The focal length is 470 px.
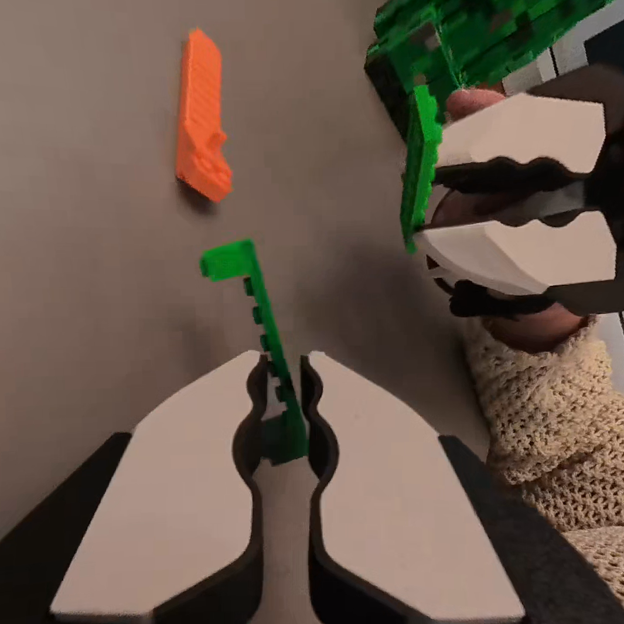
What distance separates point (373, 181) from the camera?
1.067 feet

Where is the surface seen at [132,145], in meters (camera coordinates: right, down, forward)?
(-0.057, -0.050, 0.157)

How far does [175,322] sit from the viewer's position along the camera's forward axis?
147mm

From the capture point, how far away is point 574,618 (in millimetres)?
59

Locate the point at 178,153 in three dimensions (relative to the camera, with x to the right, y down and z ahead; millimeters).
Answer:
(-46, -51, 170)

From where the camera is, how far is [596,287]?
0.647 ft

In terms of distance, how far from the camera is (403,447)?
90 millimetres

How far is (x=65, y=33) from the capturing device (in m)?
0.149

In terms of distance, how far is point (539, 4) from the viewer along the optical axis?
14.03 inches

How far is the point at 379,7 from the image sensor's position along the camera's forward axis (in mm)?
444

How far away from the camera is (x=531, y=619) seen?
0.058 meters

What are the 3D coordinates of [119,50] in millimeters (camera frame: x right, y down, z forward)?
(-63, -81, 165)
